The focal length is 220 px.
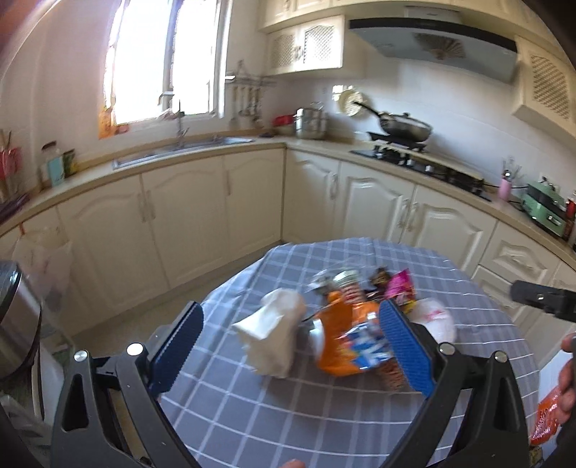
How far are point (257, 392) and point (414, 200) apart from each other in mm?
943

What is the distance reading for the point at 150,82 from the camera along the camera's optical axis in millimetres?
1008

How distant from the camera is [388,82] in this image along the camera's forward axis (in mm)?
1132

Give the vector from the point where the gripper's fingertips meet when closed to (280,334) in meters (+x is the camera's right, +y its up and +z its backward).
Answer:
(-0.009, -0.054, -0.066)

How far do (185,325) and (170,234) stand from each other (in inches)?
41.72

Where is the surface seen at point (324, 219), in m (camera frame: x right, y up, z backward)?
(0.205, 0.126, -1.280)

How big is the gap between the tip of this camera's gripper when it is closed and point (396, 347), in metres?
0.069

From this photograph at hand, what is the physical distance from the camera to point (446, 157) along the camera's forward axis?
3.516ft

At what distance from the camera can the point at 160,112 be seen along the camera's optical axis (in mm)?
1044

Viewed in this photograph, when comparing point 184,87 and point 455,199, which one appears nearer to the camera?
point 455,199

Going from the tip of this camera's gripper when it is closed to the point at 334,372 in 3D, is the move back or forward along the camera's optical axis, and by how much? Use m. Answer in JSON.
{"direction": "forward", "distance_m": 0.061}

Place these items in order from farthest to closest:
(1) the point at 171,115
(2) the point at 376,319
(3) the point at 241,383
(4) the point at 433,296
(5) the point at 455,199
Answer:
(1) the point at 171,115, (5) the point at 455,199, (4) the point at 433,296, (2) the point at 376,319, (3) the point at 241,383

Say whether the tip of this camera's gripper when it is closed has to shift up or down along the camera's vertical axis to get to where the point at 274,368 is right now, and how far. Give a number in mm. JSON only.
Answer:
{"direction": "down", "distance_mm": 90}

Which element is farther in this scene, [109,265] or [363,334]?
[109,265]

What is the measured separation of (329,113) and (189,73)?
3.803ft

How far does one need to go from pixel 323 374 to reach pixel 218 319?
151 millimetres

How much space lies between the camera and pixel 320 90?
1526mm

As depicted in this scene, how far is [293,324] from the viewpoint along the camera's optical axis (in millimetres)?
217

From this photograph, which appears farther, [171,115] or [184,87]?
[184,87]

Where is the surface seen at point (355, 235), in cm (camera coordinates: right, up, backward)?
(35.6, 2.9, -116.5)

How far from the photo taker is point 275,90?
160.8 centimetres

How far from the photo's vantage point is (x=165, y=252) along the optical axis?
3.308 ft

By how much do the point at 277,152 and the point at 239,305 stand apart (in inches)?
44.85

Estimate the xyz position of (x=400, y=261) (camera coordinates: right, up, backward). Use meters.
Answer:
(0.220, -0.041, -0.399)

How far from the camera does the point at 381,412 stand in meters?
0.167

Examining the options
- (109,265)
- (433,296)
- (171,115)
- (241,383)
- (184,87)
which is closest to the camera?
(241,383)

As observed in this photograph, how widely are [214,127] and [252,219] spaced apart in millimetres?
806
